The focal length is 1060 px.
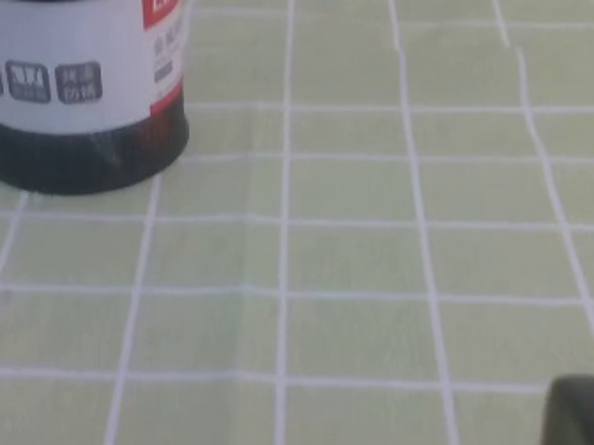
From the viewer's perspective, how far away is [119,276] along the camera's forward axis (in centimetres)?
34.7

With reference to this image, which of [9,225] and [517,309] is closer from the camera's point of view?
[517,309]

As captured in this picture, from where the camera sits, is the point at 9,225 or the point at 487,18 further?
the point at 487,18

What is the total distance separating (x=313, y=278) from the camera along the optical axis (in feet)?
1.141

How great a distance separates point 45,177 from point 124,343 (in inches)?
3.45

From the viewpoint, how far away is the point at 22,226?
367mm

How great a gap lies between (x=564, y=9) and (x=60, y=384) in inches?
12.36

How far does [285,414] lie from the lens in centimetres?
29.9

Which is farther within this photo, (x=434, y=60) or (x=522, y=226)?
(x=434, y=60)

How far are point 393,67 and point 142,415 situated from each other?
0.221 m

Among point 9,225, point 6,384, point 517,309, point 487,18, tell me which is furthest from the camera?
point 487,18

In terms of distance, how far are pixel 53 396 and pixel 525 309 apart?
0.480 feet

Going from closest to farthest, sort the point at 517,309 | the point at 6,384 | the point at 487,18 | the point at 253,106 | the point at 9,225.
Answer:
1. the point at 6,384
2. the point at 517,309
3. the point at 9,225
4. the point at 253,106
5. the point at 487,18

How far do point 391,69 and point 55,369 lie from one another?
0.216 meters

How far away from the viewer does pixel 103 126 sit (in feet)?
1.208

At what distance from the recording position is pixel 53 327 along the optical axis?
1.069 feet

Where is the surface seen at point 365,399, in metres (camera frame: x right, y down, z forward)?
(0.019, 0.051, 0.304)

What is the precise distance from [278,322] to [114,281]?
0.057 metres

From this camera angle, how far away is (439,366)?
0.316 meters

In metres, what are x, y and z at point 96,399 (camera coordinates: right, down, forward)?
(-0.057, 0.051, 0.301)

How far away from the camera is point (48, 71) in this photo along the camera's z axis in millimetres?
354

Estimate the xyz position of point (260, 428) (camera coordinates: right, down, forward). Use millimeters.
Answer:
(-10, 57, 294)

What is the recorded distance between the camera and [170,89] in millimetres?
378
